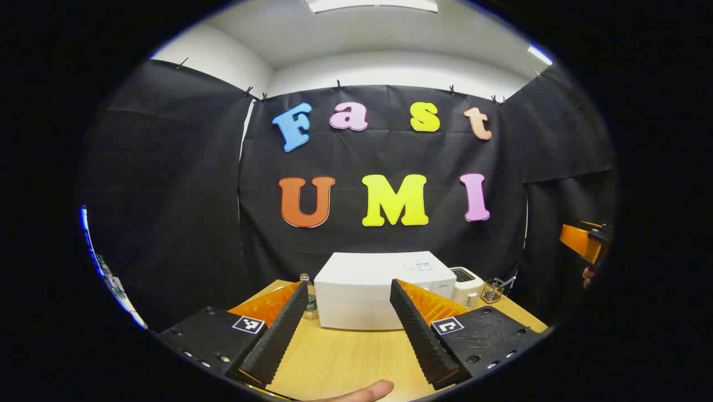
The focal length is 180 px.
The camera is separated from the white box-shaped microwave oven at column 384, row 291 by 399 mm.
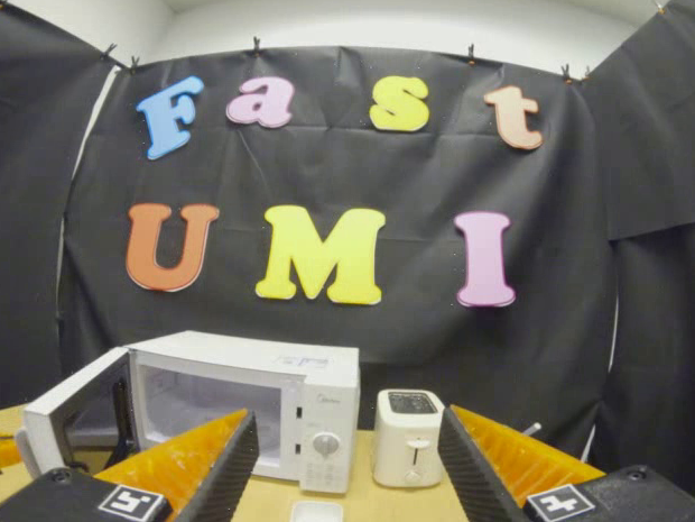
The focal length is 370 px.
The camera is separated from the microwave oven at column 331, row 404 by 490 mm.
